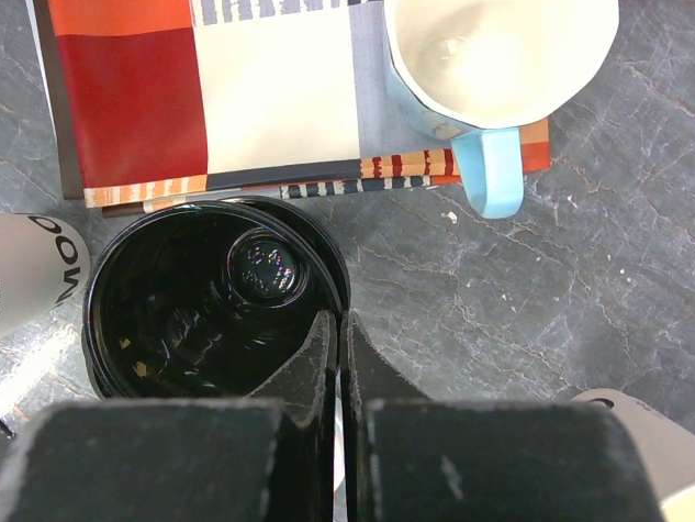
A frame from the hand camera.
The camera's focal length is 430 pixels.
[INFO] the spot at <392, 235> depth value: 0.284 m
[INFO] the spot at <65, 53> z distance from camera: 0.265 m
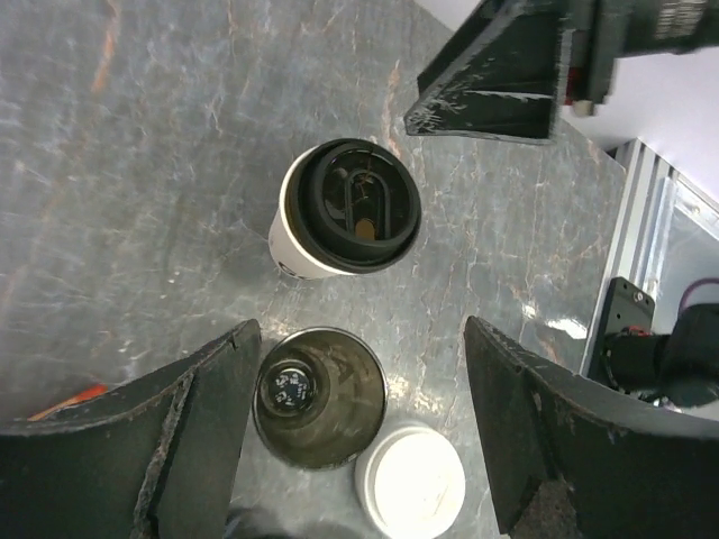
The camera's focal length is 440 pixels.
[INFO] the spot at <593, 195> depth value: 0.548 m
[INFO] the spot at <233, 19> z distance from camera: 0.401 m
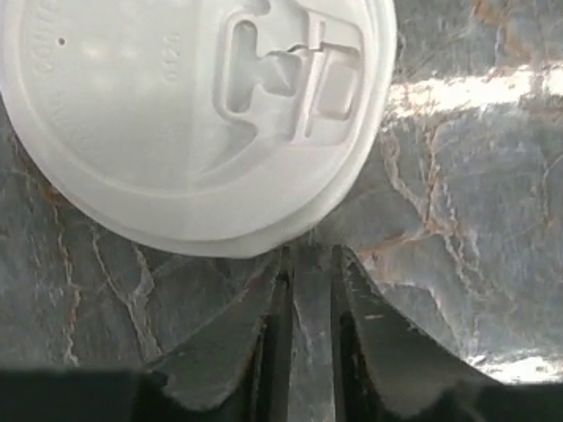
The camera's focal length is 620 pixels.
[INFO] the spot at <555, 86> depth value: 0.151 m
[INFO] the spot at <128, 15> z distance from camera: 0.124 m
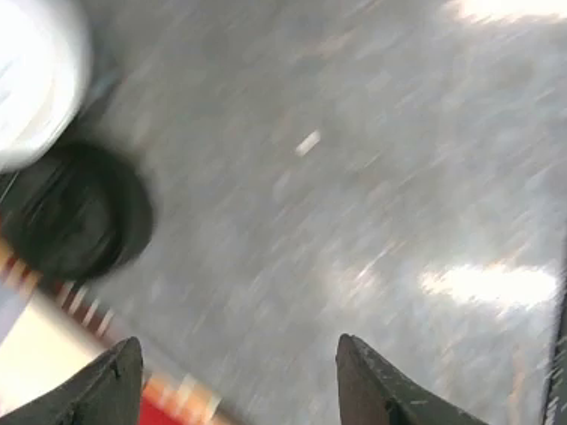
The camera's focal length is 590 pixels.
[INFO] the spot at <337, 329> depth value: 0.370 m
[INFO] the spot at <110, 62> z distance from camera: 0.355 m
